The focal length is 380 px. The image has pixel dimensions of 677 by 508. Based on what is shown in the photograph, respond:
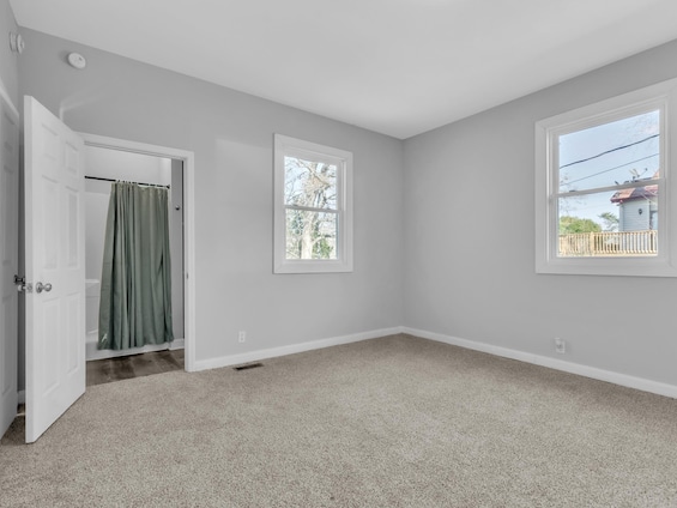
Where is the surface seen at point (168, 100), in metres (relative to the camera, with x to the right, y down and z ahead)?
(-1.52, -1.38, 3.37)

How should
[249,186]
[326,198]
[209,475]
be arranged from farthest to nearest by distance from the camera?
[326,198], [249,186], [209,475]

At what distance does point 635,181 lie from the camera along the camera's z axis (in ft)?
10.0

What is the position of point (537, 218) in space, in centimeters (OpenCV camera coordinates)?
(195, -35, 368)

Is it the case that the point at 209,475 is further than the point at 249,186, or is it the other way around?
the point at 249,186

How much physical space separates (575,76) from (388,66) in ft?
5.59

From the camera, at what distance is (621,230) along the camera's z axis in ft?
10.3

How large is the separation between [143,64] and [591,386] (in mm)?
4626

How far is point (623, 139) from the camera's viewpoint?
10.4 feet

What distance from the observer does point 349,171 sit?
466 cm

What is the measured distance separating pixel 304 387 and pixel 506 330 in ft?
7.39

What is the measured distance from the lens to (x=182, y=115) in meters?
3.44

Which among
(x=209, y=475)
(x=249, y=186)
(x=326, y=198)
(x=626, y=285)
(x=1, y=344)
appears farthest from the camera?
(x=326, y=198)

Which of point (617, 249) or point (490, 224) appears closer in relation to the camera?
point (617, 249)

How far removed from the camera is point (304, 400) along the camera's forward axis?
2764mm

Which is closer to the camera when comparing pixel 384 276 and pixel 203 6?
pixel 203 6

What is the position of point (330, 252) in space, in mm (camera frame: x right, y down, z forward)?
(-103, -21, 4598)

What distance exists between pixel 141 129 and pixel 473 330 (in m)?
3.91

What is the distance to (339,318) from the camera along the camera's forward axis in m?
4.56

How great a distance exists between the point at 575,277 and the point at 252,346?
315cm

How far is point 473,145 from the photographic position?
4299mm

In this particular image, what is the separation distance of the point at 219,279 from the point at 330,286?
1357mm

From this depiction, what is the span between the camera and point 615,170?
320 centimetres
